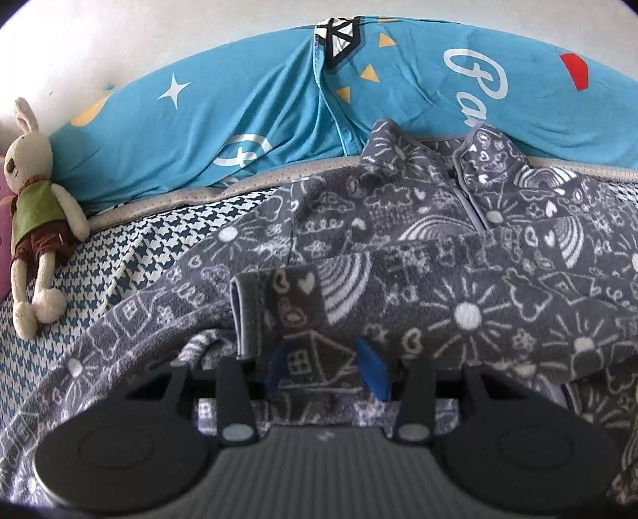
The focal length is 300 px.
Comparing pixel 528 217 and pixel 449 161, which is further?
pixel 449 161

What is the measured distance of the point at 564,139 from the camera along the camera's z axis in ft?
0.83

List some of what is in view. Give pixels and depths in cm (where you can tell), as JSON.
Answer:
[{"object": "blue printed bedding", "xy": [247, 111], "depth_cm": 27.7}, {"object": "houndstooth bed cover", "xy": [131, 247], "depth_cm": 25.9}, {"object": "stuffed rabbit", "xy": [33, 176]}]

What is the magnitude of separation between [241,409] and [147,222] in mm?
308

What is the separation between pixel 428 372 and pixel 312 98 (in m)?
0.28

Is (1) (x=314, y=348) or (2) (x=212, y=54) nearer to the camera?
(1) (x=314, y=348)

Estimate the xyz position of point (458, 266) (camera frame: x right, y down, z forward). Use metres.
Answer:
(0.083, -0.004, 0.173)

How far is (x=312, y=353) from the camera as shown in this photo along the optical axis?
154mm

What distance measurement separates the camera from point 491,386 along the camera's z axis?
0.07 meters

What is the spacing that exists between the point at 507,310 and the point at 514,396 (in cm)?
10.2

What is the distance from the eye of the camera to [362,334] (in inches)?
6.26

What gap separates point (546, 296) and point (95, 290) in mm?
390

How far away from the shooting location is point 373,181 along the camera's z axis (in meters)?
0.22

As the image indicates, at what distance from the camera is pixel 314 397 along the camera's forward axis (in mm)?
141

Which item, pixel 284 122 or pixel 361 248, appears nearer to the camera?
pixel 361 248

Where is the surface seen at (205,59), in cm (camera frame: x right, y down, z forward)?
(-13.9, -24.9, 25.7)

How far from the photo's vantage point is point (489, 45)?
0.22 metres

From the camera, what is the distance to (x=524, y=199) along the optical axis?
20.6cm
